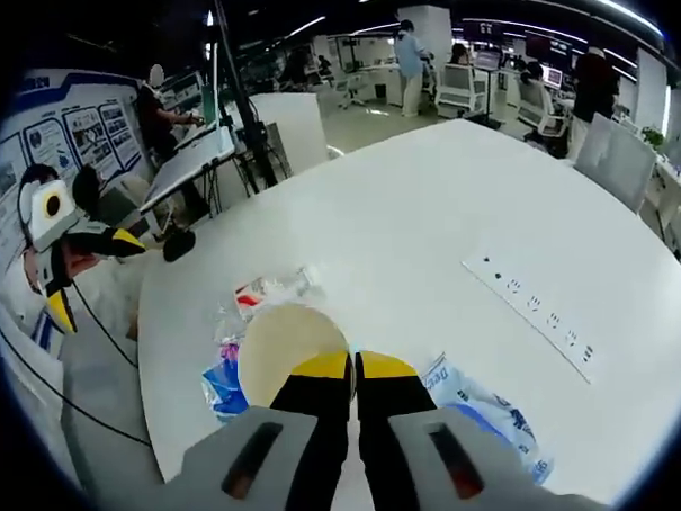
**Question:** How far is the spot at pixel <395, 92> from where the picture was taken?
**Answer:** Maybe 130.7 inches.

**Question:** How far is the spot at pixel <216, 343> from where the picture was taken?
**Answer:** Maybe 11.9 inches.

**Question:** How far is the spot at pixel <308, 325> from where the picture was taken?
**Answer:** Maybe 4.9 inches.

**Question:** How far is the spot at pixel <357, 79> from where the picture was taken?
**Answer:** Maybe 144.0 inches.

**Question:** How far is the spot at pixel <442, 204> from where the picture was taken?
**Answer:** Maybe 16.4 inches.

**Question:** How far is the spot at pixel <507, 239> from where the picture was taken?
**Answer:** Maybe 13.0 inches.

